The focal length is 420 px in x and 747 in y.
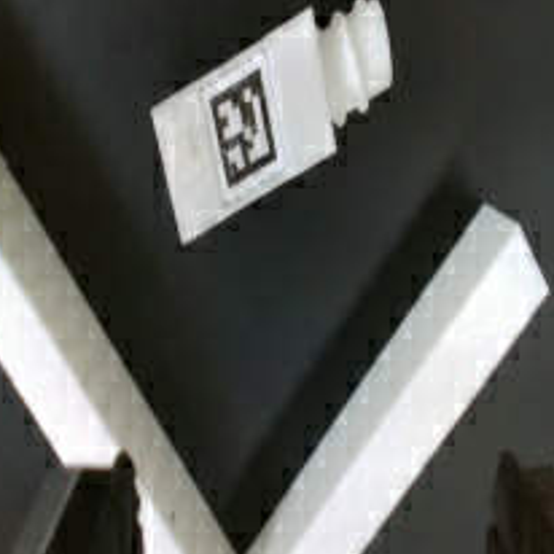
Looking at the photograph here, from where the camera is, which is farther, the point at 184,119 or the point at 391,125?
the point at 391,125

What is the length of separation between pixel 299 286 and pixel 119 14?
0.101 meters

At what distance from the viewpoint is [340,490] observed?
0.587 ft

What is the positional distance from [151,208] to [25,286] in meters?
0.052

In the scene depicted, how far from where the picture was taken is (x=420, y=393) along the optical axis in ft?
0.564

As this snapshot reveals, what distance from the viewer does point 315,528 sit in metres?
0.182

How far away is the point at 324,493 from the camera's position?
0.184 meters

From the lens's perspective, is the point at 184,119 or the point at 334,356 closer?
the point at 184,119

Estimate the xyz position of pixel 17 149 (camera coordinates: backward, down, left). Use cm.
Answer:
(-18.9, -3.2, 11.4)

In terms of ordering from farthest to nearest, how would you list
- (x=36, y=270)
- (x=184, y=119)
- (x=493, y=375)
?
(x=493, y=375)
(x=36, y=270)
(x=184, y=119)

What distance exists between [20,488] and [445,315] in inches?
8.04

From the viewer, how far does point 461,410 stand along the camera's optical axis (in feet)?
0.567

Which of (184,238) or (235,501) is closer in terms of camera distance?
(184,238)

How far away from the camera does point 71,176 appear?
190 millimetres

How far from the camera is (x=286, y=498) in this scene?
20.7 cm

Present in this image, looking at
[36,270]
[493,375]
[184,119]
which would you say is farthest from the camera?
[493,375]

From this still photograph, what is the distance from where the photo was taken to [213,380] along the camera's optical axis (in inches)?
7.93

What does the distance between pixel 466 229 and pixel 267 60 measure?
10.0 centimetres

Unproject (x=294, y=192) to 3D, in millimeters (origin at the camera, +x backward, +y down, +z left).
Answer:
(-189, -21, -8)

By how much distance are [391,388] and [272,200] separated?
0.226ft

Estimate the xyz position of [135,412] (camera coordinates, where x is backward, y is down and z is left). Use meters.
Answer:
(-0.195, 0.035, 0.064)

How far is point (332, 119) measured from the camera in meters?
0.165

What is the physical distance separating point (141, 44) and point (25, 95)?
52 millimetres
